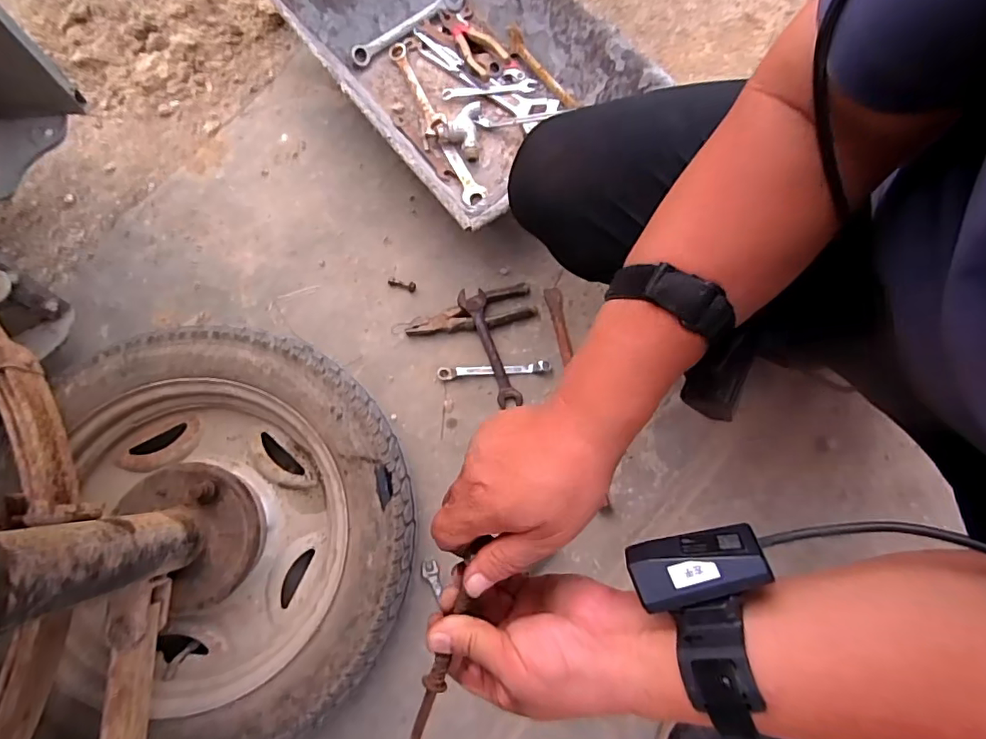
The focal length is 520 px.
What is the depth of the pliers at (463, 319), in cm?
67.3
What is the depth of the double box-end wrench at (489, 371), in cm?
65.8
